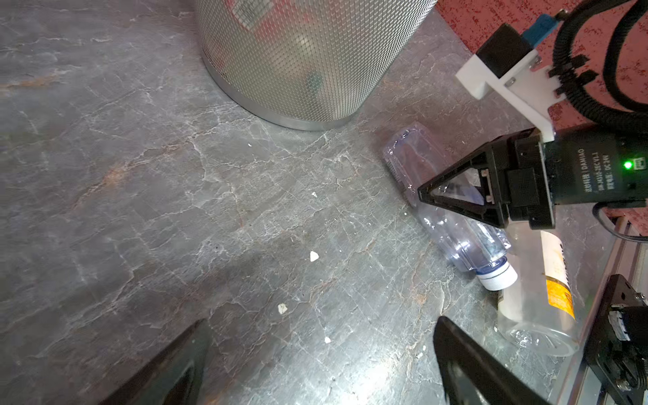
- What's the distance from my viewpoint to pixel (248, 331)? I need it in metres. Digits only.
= 0.17
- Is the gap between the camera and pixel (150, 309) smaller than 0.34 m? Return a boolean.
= True
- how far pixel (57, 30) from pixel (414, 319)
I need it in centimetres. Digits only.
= 41
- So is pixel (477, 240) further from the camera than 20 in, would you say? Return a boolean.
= False
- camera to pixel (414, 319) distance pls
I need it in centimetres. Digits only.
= 22
